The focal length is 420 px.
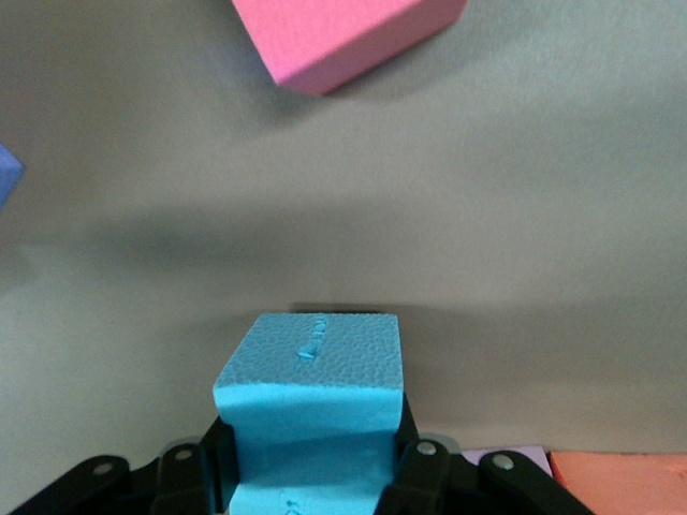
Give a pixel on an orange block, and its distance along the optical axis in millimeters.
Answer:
(623,484), 178 millimeters

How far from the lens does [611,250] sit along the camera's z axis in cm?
16.8

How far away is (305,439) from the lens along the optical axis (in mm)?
124

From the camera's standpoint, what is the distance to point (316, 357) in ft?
0.444

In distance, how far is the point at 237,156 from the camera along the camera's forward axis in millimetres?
181

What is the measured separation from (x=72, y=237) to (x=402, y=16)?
188 millimetres

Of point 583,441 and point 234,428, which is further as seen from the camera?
point 583,441

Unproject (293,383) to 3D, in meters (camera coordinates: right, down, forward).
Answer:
(-0.015, 0.036, 0.120)

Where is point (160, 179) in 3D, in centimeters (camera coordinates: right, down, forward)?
(-8.5, -3.7, 19.0)

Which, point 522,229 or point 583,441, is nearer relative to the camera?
point 522,229

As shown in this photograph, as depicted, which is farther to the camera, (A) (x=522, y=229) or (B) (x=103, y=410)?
(B) (x=103, y=410)

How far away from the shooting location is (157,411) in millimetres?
232

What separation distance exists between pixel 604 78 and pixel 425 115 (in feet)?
0.214

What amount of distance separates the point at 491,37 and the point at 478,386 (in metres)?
0.149

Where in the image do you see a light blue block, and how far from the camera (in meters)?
[312,398], 0.120 meters

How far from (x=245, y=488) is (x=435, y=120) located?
14.8cm

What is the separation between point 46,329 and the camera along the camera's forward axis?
227 millimetres

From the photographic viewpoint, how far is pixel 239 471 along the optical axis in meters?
0.131

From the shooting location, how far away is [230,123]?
0.177 m
